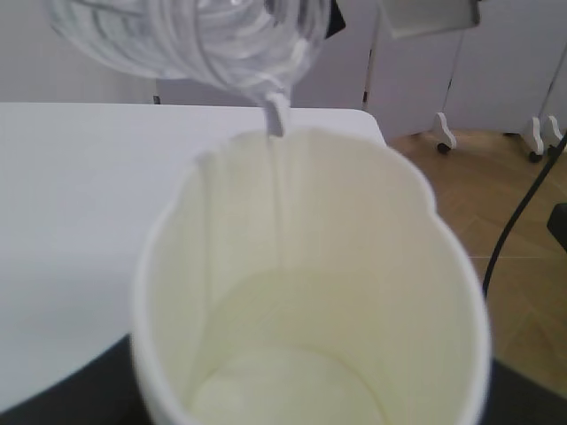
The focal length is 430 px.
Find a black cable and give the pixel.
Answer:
(522, 208)

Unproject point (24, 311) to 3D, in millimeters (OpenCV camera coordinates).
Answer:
(-165, 72, 279)

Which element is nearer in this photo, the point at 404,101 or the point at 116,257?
the point at 116,257

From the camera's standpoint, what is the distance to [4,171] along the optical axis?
41.0 cm

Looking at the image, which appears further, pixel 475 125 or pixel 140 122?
pixel 475 125

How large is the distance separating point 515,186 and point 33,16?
5.469ft

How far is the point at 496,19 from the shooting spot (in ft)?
5.554

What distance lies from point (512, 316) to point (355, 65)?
3.288ft

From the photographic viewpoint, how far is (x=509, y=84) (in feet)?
6.146

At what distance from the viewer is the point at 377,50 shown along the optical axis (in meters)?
1.654

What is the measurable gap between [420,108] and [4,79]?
1.553m

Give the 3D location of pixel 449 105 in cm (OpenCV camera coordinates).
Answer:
(72.3, -40.2, 191.1)

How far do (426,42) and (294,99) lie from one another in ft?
1.805

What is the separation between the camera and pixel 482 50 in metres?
1.768

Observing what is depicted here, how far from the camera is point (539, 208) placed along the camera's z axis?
160.2 cm

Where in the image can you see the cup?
[310, 292]

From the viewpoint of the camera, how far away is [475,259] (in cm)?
137.3

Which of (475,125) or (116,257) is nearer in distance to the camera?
(116,257)

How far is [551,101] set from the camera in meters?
1.927
